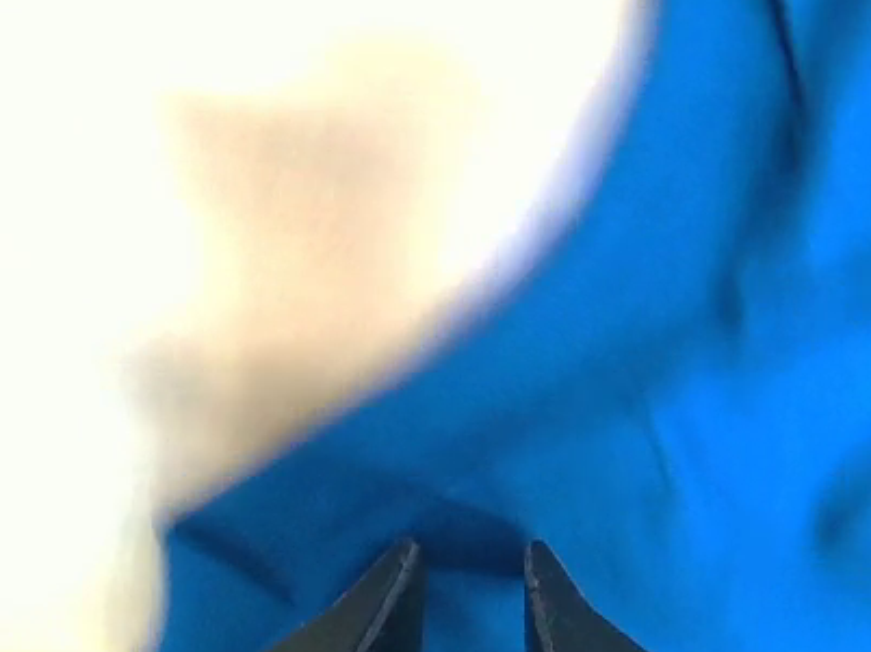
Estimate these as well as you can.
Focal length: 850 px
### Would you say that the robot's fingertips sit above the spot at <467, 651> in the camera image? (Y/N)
Y

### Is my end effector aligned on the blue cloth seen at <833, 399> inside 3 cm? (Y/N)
N

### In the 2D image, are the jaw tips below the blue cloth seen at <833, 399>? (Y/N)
Y

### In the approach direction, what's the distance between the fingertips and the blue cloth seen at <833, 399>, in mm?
Approximately 28 mm

